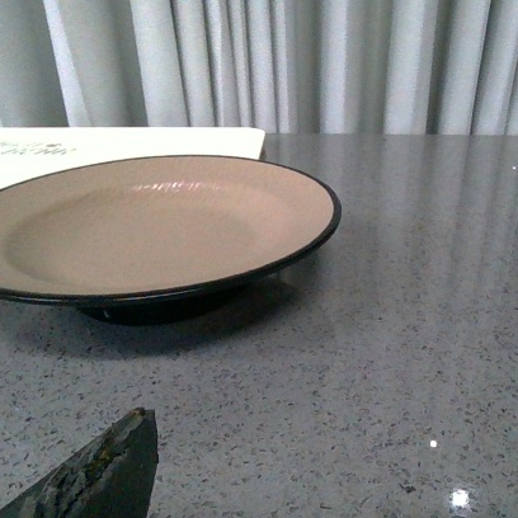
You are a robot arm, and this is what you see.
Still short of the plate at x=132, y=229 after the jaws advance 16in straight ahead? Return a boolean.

false

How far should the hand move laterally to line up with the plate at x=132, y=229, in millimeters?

132mm to the left

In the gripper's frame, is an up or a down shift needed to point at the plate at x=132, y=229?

down

